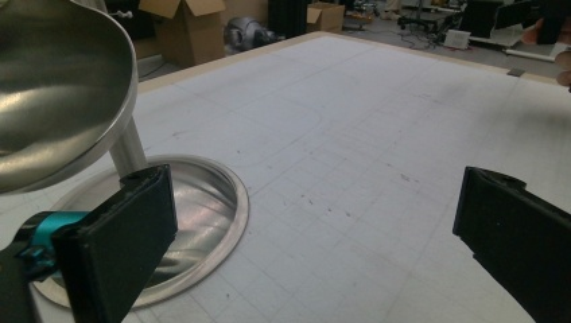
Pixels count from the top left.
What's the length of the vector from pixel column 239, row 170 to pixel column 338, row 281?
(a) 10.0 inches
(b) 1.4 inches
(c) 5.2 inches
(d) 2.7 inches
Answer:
(c) 5.2 inches
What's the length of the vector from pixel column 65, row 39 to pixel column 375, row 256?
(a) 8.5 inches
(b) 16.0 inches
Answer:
(a) 8.5 inches
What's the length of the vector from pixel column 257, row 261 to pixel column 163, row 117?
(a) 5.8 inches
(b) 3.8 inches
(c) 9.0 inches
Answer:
(c) 9.0 inches
